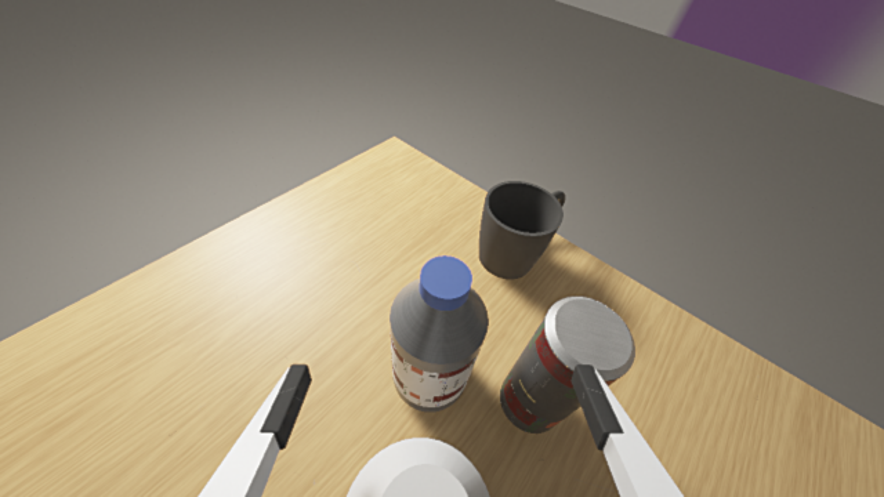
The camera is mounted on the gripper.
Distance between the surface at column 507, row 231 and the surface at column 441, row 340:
150 mm
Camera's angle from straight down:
40 deg
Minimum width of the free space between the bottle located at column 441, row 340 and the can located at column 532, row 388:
30 mm
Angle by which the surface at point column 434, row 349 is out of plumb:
34 deg
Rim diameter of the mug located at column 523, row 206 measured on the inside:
72 mm
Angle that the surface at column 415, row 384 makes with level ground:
90 deg
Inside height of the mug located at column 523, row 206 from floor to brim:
79 mm
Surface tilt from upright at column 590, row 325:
90 deg
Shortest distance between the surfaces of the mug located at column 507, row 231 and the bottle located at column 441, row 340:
91 mm
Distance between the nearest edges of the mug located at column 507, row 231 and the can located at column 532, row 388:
96 mm
